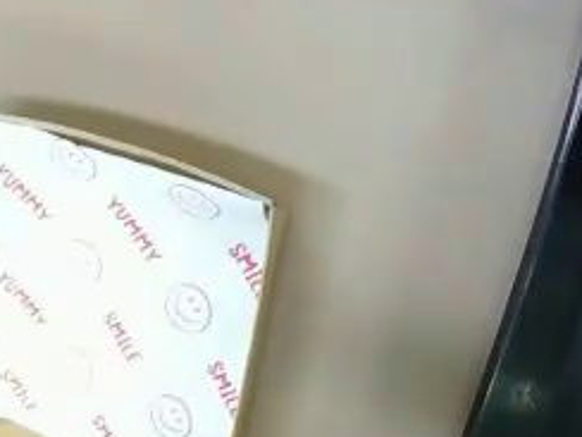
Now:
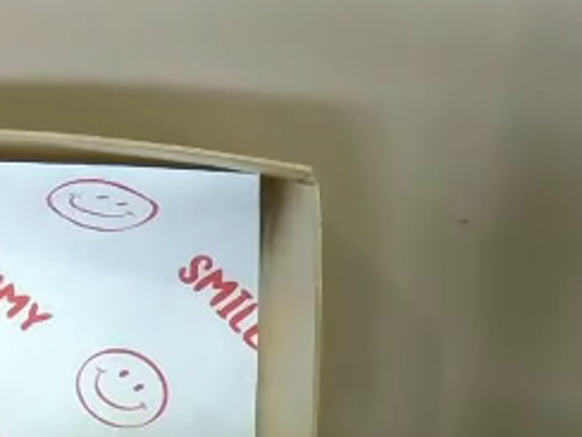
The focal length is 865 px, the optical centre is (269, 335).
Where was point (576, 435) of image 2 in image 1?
[429, 410]
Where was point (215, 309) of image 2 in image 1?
[244, 275]
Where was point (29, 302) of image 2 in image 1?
[152, 245]
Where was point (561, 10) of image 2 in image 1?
[448, 153]
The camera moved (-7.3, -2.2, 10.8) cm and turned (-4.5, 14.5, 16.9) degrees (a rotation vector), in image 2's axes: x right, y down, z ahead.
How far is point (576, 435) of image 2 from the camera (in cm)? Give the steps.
In image 1: (429, 410)
Lens distortion: too large to triangulate
Depth by eye ≈ 15.5 cm
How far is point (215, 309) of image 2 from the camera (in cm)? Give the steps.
In image 1: (244, 275)
Lens distortion: small
Without the rotation = (244, 275) rotated by (4.5, -14.5, -16.9) degrees = (-8, 247)
Shift in x = -8 − 215 = -223 px
Pixels from centre = -8 − 269 = -277 px
Depth = (focal length × move right − pixels from centre × move ahead) / shift = (865 × (-7.3) − (-277) × 10.8) / (-223) = (-6314.5 − (-2991.6)) / (-223) = -3322.9 / (-223) = 14.9 cm
